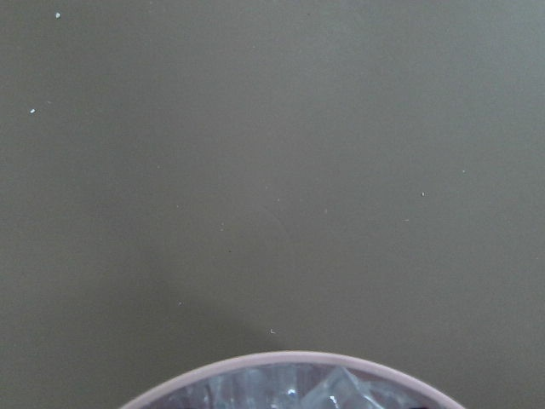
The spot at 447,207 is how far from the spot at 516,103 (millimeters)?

approx 92 mm

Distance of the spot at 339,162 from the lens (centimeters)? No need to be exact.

25 cm or so.

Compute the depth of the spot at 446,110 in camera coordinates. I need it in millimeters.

Roughly 262 mm from the viewpoint.

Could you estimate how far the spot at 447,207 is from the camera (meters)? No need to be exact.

0.25 m, roughly.

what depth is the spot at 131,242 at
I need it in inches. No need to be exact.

The camera is 9 in from the spot at 131,242.

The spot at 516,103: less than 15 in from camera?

yes

